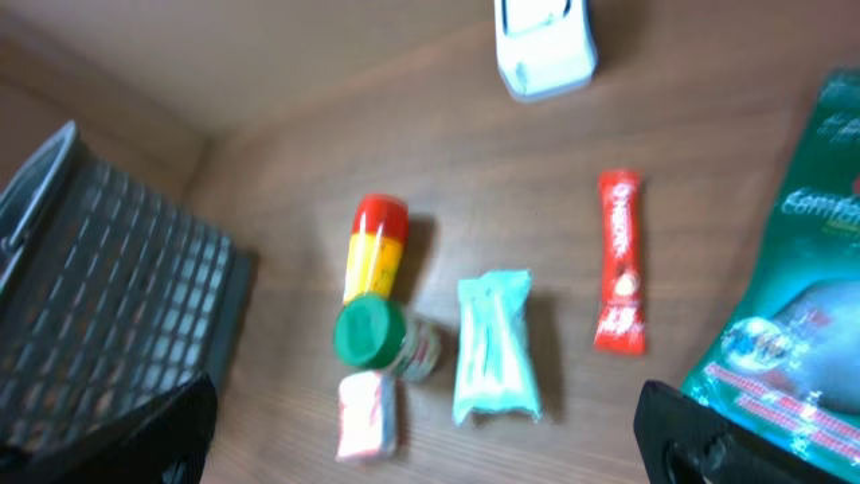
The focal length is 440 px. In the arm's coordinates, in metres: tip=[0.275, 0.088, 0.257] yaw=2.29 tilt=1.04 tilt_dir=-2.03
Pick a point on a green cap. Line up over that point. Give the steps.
Green cap: pixel (371, 324)
Spot straight below the gripper: (646, 452)
Gap right in the image: about -0.182 m
Gap up in the image: about 0.099 m
Image right, in the arm's axes = (cos(yaw), sin(yaw)) = (cos(2.29), sin(2.29)) = (-0.659, 0.752)
Image up, in the arm's axes = (-sin(yaw), cos(yaw)) = (-0.752, -0.659)
Move = gap right * image right + gap up * image up = -0.182 * (-0.659, 0.752) + 0.099 * (-0.752, -0.659) = (0.045, -0.202) m
New position = tip + move = (0.275, 0.088) + (0.045, -0.202) = (0.320, -0.114) m
Distance to move = sqrt(0.045^2 + (-0.202)^2) = 0.207 m
Lined up before the move (within 0.02 m)? 0.207 >= 0.02, so no
